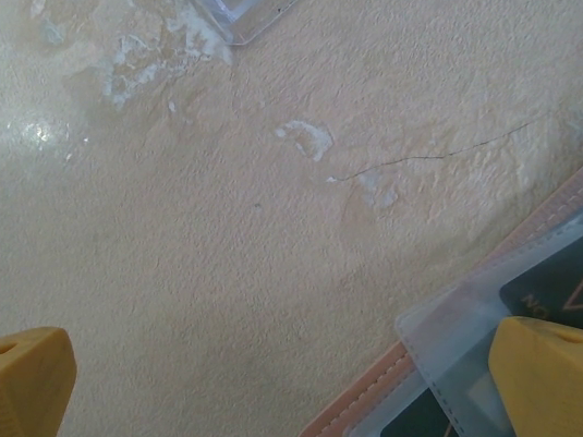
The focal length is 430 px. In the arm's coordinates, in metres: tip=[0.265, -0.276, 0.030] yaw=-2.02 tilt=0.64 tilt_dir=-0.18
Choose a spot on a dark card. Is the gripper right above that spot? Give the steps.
Dark card: at (574, 292)
Going straight down, the gripper lands at: (290, 328)
Gap right in the image ≈ 0.061 m
Gap up in the image ≈ 0.011 m
Image right, in the arm's axes = (cos(yaw), sin(yaw)) = (cos(-2.02), sin(-2.02)) = (-0.434, -0.901)
Image up, in the arm's axes = (-sin(yaw), cos(yaw)) = (0.901, -0.434)
Move = gap right · image right + gap up · image up = 0.061 · (-0.434, -0.901) + 0.011 · (0.901, -0.434) = (-0.017, -0.060) m
Target = tip + move = (0.265, -0.276) + (-0.017, -0.060) = (0.248, -0.336) m
Length of the move = √((-0.017)² + (-0.060)²) = 0.062 m
Lined up (within 0.02 m)? 0.062 ≥ 0.02, so no
